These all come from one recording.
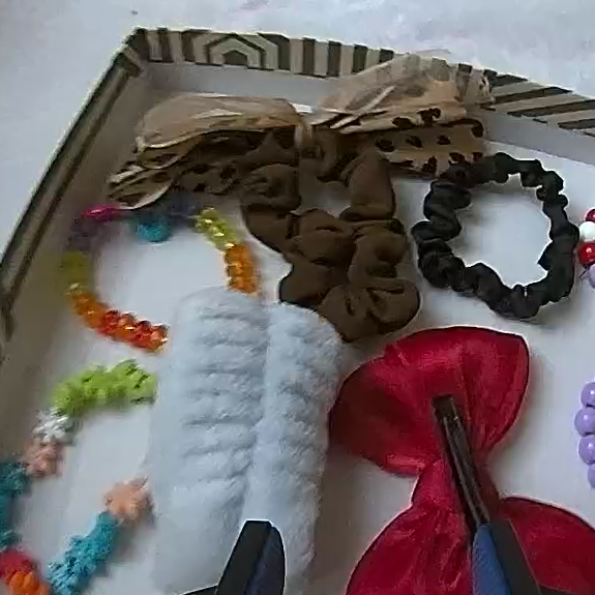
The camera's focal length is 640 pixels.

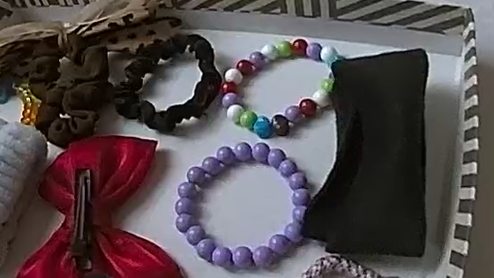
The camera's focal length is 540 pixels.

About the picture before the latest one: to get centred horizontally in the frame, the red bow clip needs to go left.
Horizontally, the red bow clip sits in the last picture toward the left.
